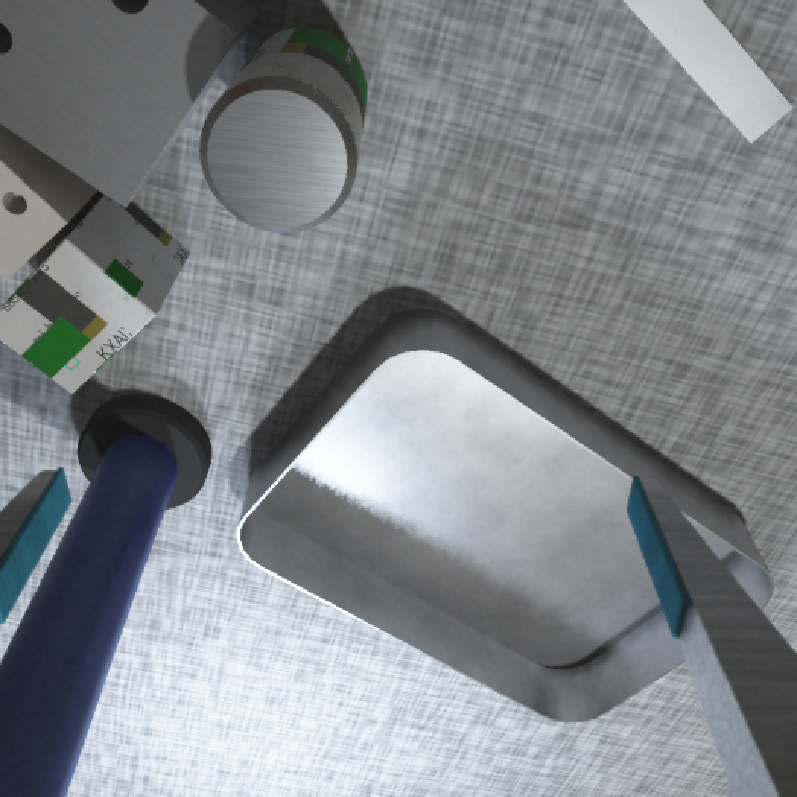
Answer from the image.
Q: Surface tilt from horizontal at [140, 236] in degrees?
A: 90
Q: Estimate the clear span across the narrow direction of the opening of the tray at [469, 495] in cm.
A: 21.1
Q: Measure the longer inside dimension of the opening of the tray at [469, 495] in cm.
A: 33.2
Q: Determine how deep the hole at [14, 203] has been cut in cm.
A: 1.3
